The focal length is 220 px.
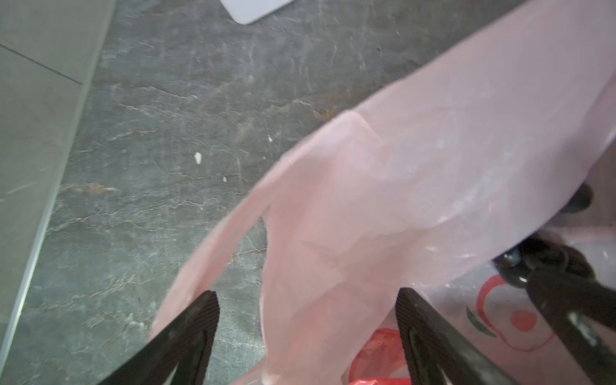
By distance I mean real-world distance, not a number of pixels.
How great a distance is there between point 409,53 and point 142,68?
0.26 m

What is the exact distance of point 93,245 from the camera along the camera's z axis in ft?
0.69

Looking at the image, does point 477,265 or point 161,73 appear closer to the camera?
point 477,265

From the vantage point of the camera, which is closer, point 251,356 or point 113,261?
point 251,356

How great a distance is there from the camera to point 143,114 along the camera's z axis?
0.713ft

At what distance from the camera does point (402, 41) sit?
0.18 m

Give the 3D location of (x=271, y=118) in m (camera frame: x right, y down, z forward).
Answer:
(-0.033, -0.055, 0.194)

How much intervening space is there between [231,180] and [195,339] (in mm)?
133

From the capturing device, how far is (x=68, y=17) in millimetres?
265

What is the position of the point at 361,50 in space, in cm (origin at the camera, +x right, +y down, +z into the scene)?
(4.6, -10.8, 18.7)

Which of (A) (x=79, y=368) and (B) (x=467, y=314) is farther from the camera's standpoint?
(A) (x=79, y=368)

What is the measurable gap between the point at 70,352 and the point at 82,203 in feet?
0.43

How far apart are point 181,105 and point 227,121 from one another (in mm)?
53

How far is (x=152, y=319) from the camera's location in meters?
0.19

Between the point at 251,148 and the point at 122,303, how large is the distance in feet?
0.59

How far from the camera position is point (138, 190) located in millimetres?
209

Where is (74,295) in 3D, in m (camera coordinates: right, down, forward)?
(-0.226, 0.101, 0.209)

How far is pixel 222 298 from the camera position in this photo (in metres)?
0.18

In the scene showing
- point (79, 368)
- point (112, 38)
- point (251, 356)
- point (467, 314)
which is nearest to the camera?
point (467, 314)

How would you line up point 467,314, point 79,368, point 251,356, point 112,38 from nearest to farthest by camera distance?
point 467,314 < point 251,356 < point 79,368 < point 112,38

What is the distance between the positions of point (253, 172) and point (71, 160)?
0.672ft

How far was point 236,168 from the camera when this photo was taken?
0.19 m

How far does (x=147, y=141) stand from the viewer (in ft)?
0.70
